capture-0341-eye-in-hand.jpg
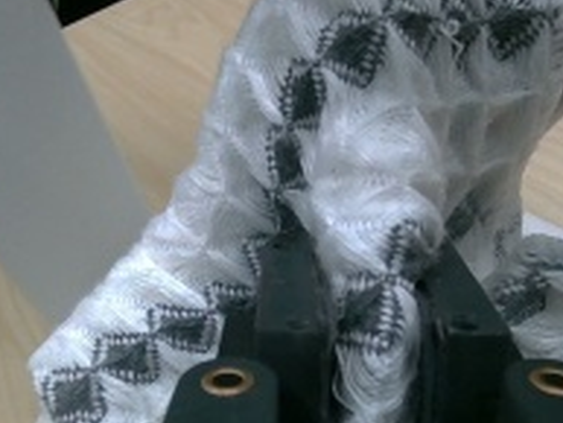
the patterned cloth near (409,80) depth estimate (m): 0.084
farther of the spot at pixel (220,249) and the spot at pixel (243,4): spot at pixel (243,4)
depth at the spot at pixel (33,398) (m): 0.225
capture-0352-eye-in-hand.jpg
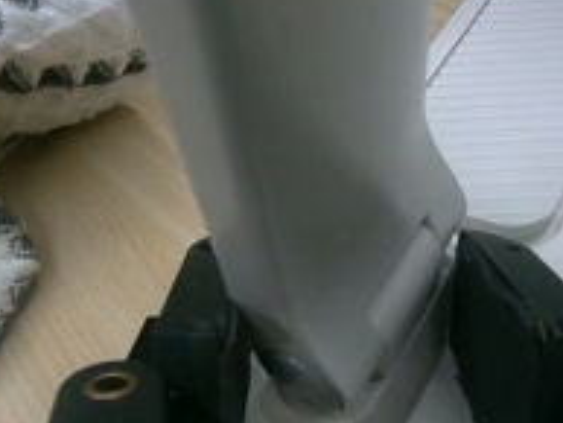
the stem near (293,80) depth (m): 0.050
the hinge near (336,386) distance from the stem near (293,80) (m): 0.037
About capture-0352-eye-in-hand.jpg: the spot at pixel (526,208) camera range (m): 0.122
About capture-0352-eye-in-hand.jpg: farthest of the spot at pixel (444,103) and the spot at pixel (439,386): spot at pixel (444,103)
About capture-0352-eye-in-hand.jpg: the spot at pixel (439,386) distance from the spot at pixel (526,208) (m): 0.046
